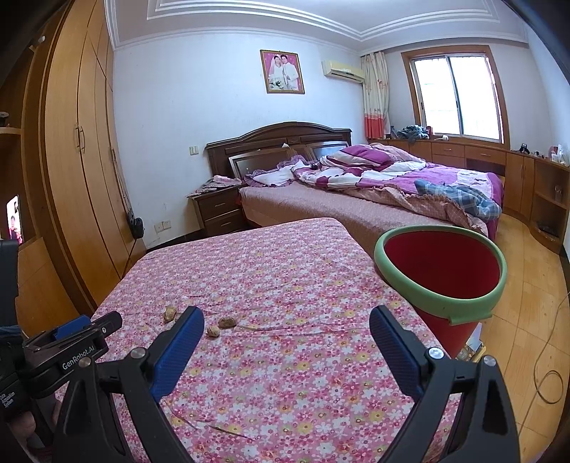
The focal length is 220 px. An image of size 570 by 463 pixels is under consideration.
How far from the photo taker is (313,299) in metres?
0.296

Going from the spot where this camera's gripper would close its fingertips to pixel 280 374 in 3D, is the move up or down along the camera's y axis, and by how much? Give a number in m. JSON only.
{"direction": "down", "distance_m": 0.092}

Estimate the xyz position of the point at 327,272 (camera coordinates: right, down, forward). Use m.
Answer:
(0.068, 0.041, 0.350)

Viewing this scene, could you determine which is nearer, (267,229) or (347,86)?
(267,229)

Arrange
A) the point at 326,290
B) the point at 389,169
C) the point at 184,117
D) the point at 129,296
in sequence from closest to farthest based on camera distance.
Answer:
the point at 326,290 < the point at 129,296 < the point at 389,169 < the point at 184,117

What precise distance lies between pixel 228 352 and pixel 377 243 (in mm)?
281

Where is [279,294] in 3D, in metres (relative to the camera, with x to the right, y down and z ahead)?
(-0.010, 0.069, 0.318)

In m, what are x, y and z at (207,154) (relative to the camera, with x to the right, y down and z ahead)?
(-0.818, -0.977, 2.053)

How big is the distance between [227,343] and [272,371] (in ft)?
0.237

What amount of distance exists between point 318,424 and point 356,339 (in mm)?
105

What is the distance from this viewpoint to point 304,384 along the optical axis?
17.9 cm

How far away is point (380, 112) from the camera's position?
283.5 centimetres

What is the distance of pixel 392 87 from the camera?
262.2 centimetres

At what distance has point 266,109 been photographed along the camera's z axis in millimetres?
2220

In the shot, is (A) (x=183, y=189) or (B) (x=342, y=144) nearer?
(A) (x=183, y=189)

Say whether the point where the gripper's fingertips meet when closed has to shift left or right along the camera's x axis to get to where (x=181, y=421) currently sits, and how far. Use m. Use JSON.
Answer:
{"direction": "left", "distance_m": 0.102}

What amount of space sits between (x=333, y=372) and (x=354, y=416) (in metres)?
0.053

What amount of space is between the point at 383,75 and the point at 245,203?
3.240 metres

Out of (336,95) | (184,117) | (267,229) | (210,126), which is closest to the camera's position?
(267,229)

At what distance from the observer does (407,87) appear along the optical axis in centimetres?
241.6

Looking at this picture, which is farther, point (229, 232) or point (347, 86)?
point (347, 86)

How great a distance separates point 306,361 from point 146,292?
0.351 meters

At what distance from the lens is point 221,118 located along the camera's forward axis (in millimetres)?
1995

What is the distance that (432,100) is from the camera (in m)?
2.276

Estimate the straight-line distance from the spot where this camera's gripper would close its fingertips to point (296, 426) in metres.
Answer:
0.116

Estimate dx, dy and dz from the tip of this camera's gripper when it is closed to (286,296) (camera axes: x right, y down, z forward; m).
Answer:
(0.000, 0.034, 0.181)

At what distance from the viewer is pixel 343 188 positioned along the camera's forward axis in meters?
1.267
